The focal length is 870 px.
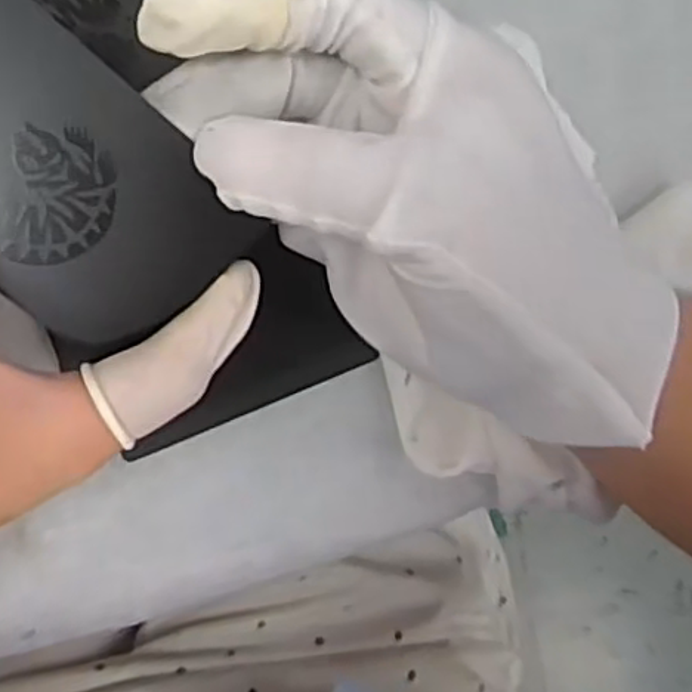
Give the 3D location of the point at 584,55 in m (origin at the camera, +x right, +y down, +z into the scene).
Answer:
(0.079, -0.097, 0.284)

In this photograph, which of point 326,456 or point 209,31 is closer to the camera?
point 209,31

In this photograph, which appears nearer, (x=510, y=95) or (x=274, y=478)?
(x=510, y=95)

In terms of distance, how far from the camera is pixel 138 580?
28.3cm

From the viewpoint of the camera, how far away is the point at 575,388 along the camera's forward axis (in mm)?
203

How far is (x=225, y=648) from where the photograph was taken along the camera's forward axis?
0.45m

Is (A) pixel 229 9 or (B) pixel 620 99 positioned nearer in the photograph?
(A) pixel 229 9

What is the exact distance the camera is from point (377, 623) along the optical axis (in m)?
0.46

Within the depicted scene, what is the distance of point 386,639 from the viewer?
459mm

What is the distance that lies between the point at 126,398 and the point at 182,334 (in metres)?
0.02

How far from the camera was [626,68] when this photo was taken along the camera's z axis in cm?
29.0

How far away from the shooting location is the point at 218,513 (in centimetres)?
28.4

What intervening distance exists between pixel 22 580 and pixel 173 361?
12.2 centimetres

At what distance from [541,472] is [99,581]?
5.57 inches

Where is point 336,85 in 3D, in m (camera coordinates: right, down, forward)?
(-0.002, -0.062, 0.200)

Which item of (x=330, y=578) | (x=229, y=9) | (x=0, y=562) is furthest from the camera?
(x=330, y=578)

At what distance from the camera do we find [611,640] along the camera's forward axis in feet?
4.23

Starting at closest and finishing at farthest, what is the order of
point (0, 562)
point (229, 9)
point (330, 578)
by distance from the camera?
1. point (229, 9)
2. point (0, 562)
3. point (330, 578)

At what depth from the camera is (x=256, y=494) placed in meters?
0.29

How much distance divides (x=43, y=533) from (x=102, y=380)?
0.10 metres

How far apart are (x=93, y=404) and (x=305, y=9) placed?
97 millimetres

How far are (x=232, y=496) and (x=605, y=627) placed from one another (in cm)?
111.8

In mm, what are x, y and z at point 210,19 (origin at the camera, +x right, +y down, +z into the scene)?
(-28, -68, 170)
